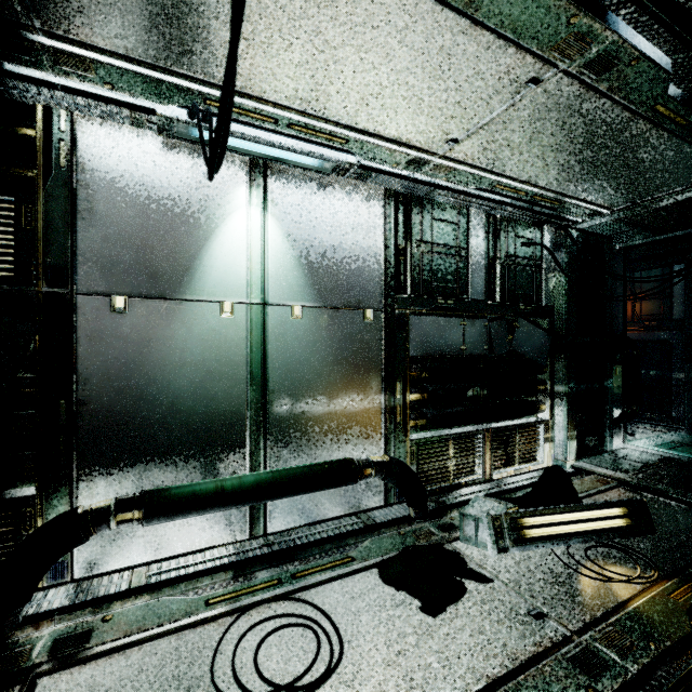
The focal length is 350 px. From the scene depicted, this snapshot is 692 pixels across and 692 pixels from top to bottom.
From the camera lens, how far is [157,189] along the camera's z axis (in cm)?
352

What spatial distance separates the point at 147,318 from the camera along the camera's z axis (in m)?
3.48

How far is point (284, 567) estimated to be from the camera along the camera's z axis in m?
3.57

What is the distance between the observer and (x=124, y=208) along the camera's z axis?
3.40m

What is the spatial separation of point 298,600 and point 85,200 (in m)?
4.12

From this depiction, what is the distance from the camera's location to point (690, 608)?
2861 millimetres

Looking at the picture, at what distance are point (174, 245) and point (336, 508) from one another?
143 inches

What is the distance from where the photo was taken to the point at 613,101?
3.10m

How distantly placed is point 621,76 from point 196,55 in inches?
131

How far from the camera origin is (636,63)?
2.63 metres

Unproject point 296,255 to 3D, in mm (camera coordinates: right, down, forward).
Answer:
(-594, -1090, 4176)

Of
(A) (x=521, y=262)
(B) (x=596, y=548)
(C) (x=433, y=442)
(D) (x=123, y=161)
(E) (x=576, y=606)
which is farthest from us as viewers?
(A) (x=521, y=262)

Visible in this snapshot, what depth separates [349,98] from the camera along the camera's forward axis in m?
3.07

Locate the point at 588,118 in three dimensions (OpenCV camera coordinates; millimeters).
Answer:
(2339, -2193, 3334)

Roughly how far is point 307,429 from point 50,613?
2663mm

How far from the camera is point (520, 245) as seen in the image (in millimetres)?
5984

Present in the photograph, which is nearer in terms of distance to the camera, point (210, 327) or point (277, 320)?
point (210, 327)

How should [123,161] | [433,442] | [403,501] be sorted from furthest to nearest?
[433,442] → [403,501] → [123,161]

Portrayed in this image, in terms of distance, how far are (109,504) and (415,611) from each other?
2.74 meters

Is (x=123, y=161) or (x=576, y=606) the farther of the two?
(x=123, y=161)

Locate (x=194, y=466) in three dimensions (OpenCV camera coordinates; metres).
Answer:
(-1.61, 1.28, 3.67)

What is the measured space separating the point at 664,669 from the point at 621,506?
1992 mm
